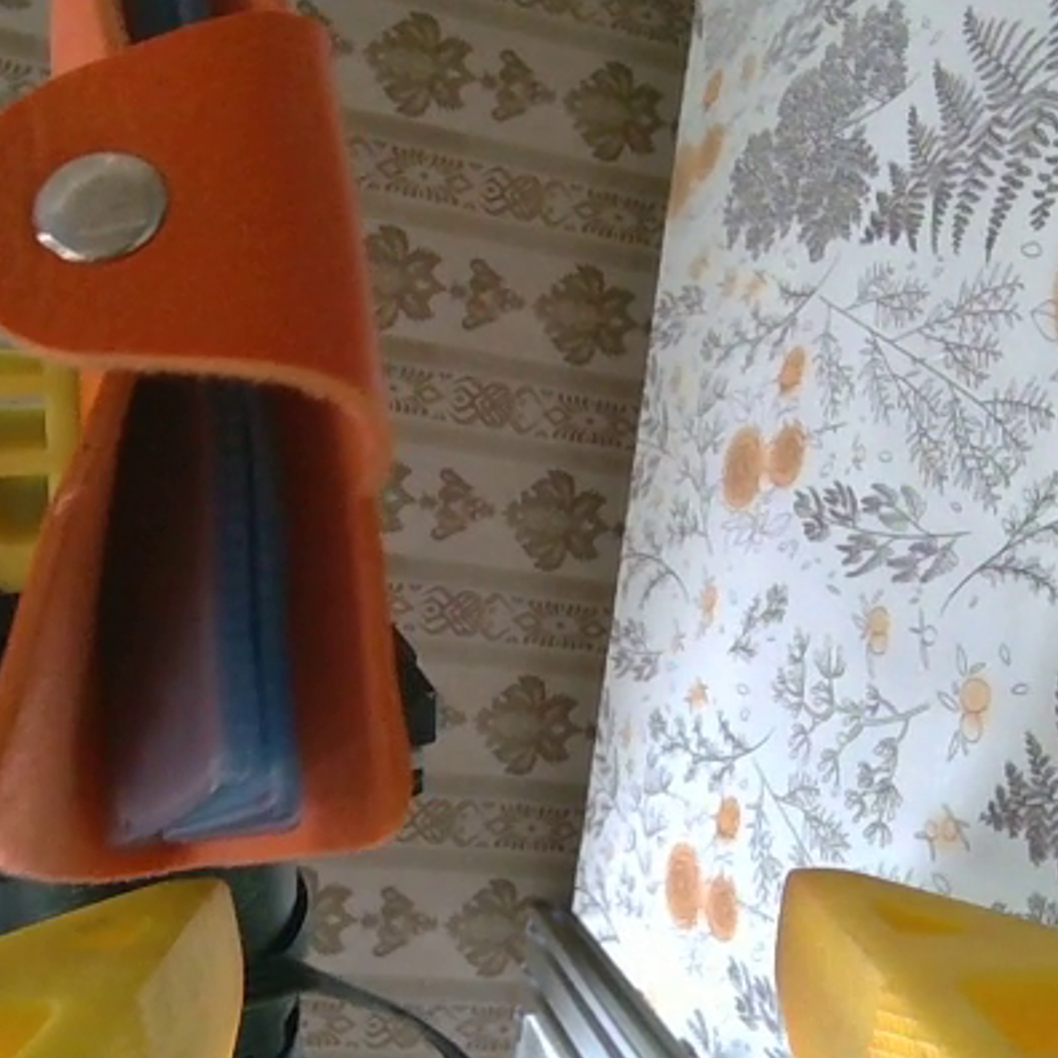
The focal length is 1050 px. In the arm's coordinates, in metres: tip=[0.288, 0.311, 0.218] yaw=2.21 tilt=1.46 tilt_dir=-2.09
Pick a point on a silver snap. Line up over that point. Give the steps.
Silver snap: pixel (100, 207)
Spot straight below the gripper: (509, 925)
Error right in the image ≈ 0.042 m, after correcting for the viewing angle (in raw pixels, the point is left of the landing spot)
Error up in the image ≈ 0.035 m
Image right, in the arm's axes = (cos(yaw), sin(yaw)) = (cos(2.21), sin(2.21)) = (-0.597, 0.803)
Image up, in the arm's axes = (-sin(yaw), cos(yaw)) = (-0.803, -0.597)
Move = error right · image right + error up · image up = 0.042 · (-0.597, 0.803) + 0.035 · (-0.803, -0.597) = (-0.053, 0.013) m
Target = tip + move = (0.288, 0.311) + (-0.053, 0.013) = (0.235, 0.324) m
Length of the move = √((-0.053)² + 0.013²) = 0.055 m
Lined up before the move (within 0.02 m)? 0.055 ≥ 0.02, so no
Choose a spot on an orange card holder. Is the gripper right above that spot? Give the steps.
Orange card holder: pixel (249, 289)
Spot straight below the gripper: (509, 925)
Error right in the image ≈ 0.041 m, after correcting for the viewing angle (in raw pixels, the point is left of the landing spot)
Error up in the image ≈ 0.030 m
Image right, in the arm's axes = (cos(yaw), sin(yaw)) = (cos(2.21), sin(2.21)) = (-0.597, 0.803)
Image up, in the arm's axes = (-sin(yaw), cos(yaw)) = (-0.803, -0.597)
Move = error right · image right + error up · image up = 0.041 · (-0.597, 0.803) + 0.030 · (-0.803, -0.597) = (-0.049, 0.015) m
Target = tip + move = (0.288, 0.311) + (-0.049, 0.015) = (0.239, 0.326) m
Length of the move = √((-0.049)² + 0.015²) = 0.051 m
Lined up (within 0.02 m)? 0.051 ≥ 0.02, so no
